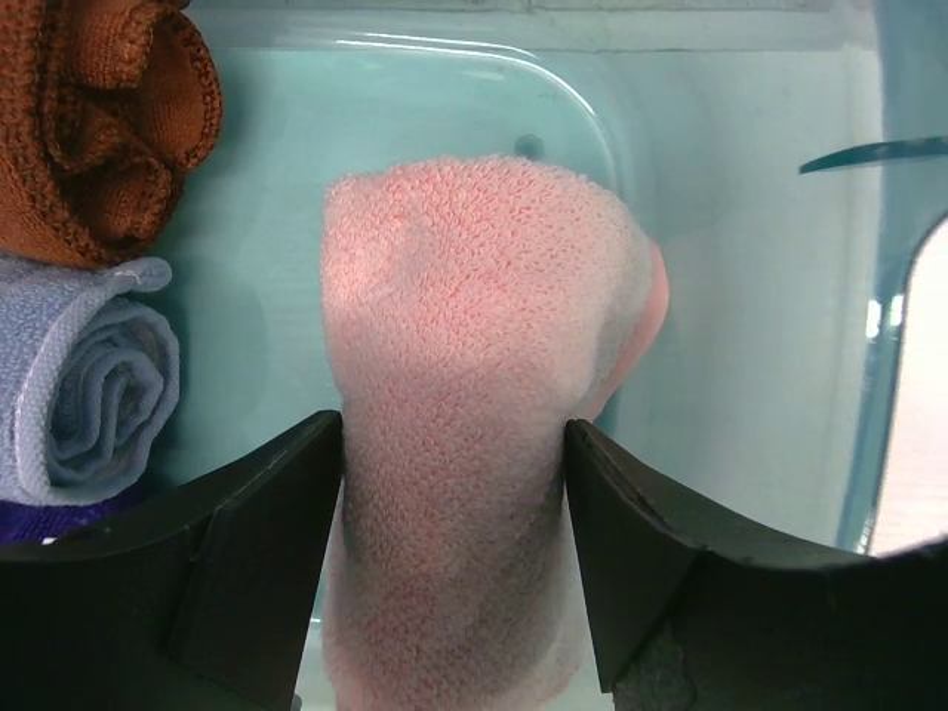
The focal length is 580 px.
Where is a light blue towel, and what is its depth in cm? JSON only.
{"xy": [91, 359], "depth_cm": 14.6}
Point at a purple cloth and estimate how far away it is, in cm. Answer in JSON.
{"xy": [24, 522], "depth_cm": 14.3}
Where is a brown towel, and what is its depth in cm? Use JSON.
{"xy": [110, 88], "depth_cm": 13.4}
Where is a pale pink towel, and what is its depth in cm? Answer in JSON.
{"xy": [495, 288], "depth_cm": 12.2}
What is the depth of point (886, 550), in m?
0.176
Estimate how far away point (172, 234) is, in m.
0.181
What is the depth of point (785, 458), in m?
0.174
